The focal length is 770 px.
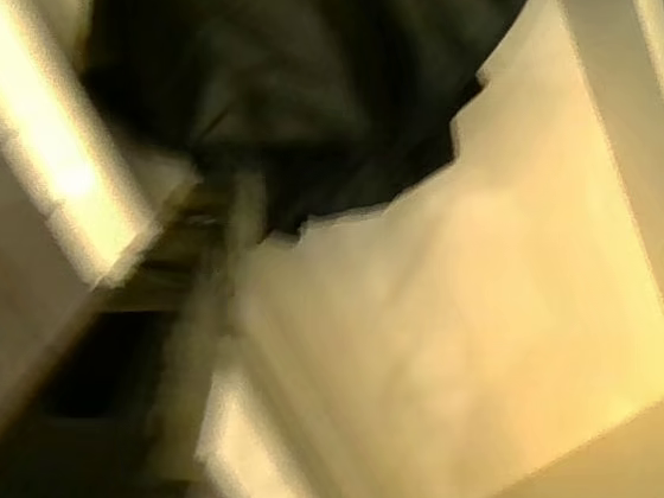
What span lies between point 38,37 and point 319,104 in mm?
80

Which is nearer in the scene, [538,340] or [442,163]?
[442,163]

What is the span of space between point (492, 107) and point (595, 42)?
53mm

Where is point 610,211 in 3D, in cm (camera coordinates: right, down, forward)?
(13.8, -1.8, 36.3)

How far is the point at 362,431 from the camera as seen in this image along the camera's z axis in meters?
0.371

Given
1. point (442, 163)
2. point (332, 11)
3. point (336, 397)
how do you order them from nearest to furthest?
point (332, 11), point (442, 163), point (336, 397)

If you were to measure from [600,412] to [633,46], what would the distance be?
20.2 centimetres

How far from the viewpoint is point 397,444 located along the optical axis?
377 mm

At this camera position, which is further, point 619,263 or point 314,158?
point 619,263

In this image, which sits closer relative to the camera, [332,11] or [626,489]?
[332,11]

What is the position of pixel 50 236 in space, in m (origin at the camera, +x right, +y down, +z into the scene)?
(-0.218, -0.010, 0.625)

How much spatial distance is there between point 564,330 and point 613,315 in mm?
28

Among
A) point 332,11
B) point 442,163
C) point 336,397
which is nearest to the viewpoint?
point 332,11

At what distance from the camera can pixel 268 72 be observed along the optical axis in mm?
238

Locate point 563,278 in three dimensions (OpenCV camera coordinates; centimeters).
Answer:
(11.6, 1.5, 36.9)

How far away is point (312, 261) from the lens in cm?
34.2

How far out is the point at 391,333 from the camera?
14.14 inches

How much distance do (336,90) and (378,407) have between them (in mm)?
183

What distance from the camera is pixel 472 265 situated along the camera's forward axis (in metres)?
0.357

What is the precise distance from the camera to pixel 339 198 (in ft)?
0.885

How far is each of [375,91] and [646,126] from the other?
13.4cm

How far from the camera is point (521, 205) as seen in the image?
13.93 inches

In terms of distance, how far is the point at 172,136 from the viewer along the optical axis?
0.835 feet
